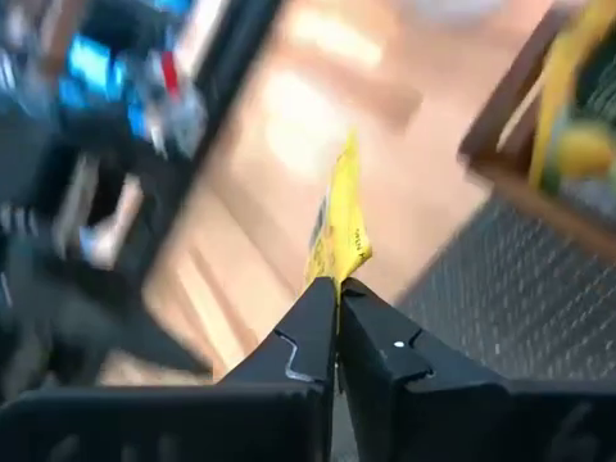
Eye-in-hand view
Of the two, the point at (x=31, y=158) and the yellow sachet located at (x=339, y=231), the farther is the point at (x=31, y=158).
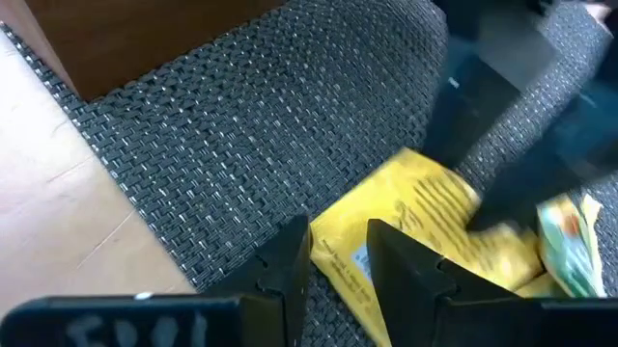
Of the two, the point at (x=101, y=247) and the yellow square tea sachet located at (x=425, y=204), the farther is the yellow square tea sachet located at (x=425, y=204).
